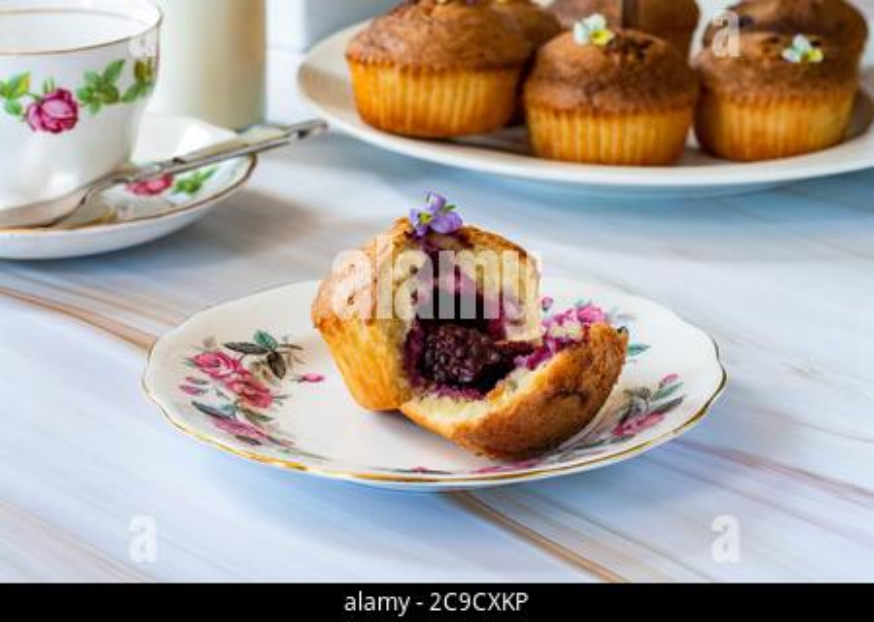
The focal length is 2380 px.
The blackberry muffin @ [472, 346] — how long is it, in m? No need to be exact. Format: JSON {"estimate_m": 0.08}
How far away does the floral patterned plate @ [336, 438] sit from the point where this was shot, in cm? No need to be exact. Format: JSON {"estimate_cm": 67}
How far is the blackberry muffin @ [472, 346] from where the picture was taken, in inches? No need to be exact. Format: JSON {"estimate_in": 26}
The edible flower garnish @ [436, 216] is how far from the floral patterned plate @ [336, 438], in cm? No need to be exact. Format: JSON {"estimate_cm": 7}
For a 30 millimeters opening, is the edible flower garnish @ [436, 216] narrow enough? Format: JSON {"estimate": true}
